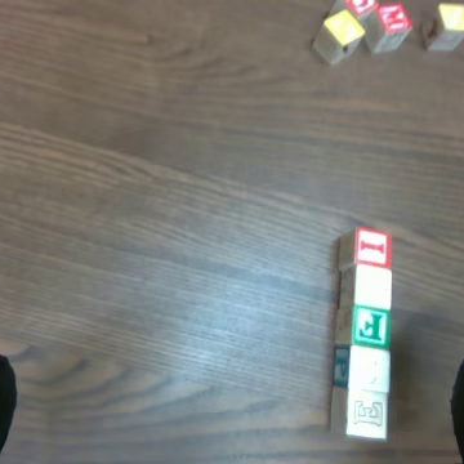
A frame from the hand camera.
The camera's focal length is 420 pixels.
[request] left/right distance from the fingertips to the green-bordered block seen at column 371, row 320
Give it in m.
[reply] right: 0.106 meters
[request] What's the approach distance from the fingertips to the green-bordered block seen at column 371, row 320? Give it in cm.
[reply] ~17.9 centimeters
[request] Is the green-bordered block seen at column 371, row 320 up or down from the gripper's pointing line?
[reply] down
